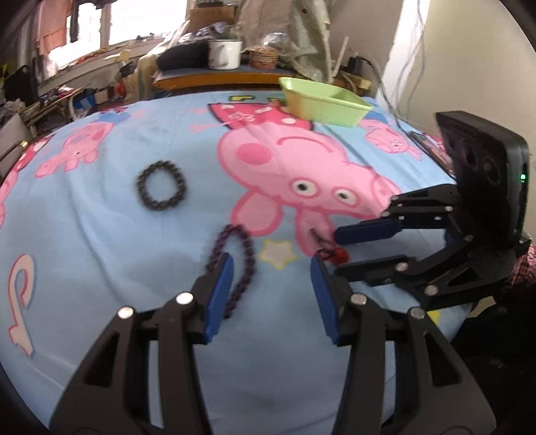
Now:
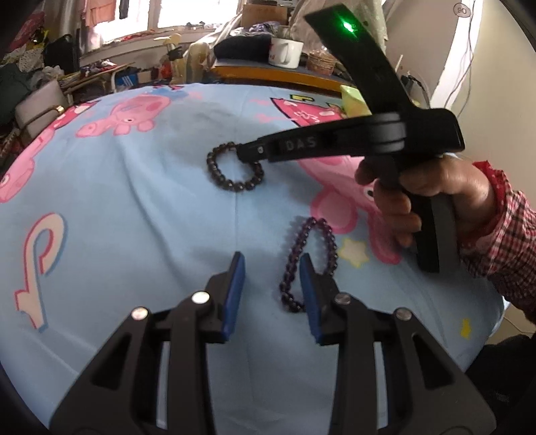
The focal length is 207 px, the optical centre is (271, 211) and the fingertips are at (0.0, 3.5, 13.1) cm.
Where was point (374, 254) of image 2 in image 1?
[302, 252]
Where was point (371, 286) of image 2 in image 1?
[297, 286]
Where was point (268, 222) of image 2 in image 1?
[191, 235]
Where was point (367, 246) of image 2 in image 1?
[293, 244]
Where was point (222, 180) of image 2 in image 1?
[149, 202]
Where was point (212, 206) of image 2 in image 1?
[142, 228]
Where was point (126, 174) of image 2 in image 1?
[73, 209]
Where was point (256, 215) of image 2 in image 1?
[180, 230]
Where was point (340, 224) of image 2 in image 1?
[261, 227]
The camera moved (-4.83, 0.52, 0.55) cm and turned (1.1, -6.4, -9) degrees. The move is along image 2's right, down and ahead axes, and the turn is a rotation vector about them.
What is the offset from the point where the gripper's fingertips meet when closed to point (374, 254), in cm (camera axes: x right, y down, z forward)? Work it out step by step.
Match in image 1: (302, 252)
Lens distortion: too large to triangulate
Depth by eye ≈ 15.1 cm
Right of the camera ≈ 8.4 cm
Down from the camera ≈ 3.5 cm
Offset = (right, down, depth) − fingertips = (8.4, 3.5, 15.1) − (0.0, 3.5, 13.1) = (8.4, 0.0, 2.0) cm
Between the fingers? no
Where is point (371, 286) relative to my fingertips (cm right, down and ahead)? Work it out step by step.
Match in image 1: (297, 286)
Lens distortion: too large to triangulate
Depth by eye ≈ 13.2 cm
Right of the camera ≈ 7.3 cm
Down from the camera ≈ 5.5 cm
Offset = (right, down, depth) − fingertips = (7.3, 5.5, 13.2) − (0.0, 3.5, 13.1) = (7.3, 2.0, 0.1) cm
Between the fingers? no
